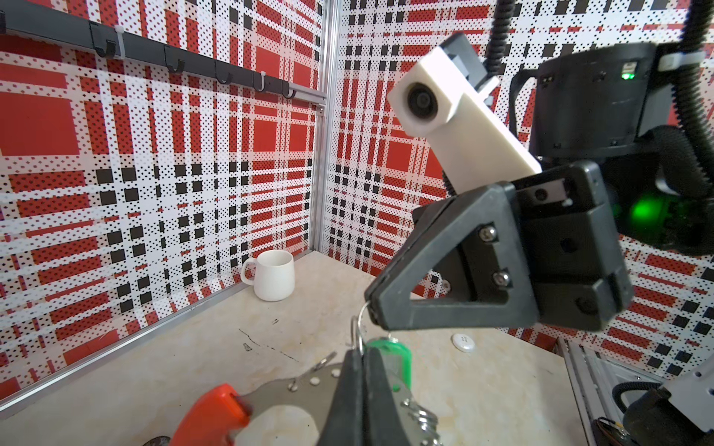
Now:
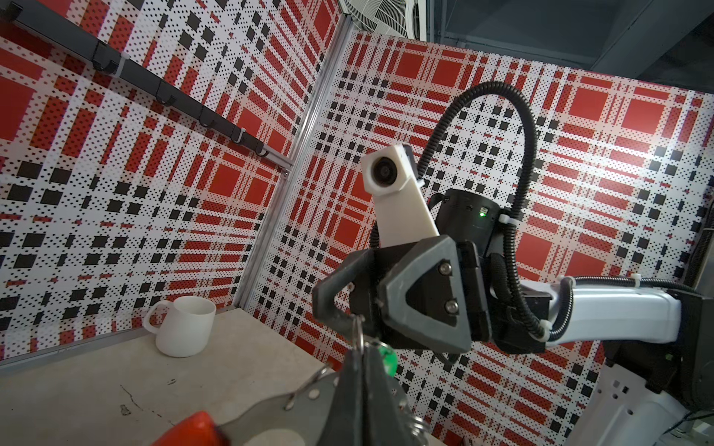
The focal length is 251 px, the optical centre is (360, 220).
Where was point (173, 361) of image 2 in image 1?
[272, 305]
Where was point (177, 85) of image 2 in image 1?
[183, 45]
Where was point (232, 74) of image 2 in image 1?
[231, 8]
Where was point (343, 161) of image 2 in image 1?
[379, 73]
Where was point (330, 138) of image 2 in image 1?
[358, 50]
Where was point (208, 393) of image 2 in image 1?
[305, 326]
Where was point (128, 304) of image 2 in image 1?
[225, 265]
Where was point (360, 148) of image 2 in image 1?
[395, 50]
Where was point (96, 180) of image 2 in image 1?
[157, 170]
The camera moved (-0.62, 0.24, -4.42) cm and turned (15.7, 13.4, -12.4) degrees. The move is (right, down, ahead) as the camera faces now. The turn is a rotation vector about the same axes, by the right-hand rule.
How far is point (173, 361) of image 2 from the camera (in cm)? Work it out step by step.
Match in image 1: (272, 305)
Lens distortion: small, but non-square pixels can throw off triangulation
Depth by eye: about 49.6 cm
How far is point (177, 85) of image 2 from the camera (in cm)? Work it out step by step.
Match in image 1: (183, 45)
Lens distortion: small, but non-square pixels can throw off triangulation
Depth by eye: about 46.5 cm
